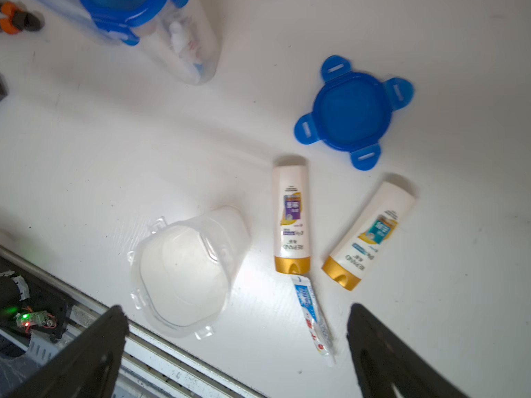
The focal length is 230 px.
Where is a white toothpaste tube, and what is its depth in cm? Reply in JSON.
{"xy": [314, 318], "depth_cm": 28.1}
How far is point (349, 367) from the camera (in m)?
0.281
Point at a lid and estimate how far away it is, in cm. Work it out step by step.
Location: (356, 104)
Edge pixels: (317, 95), (387, 127)
Size in the image = sqrt((387 - 317)^2 + (127 - 95)^2) = 77 px
True size ≈ 8.5 cm
Distance from the camera = focal length * true size / size in the image = 230 * 8.5 / 77 = 25.4 cm
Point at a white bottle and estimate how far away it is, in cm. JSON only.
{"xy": [346, 266], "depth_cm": 26.2}
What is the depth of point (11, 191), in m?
0.367
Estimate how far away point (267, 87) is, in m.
0.296
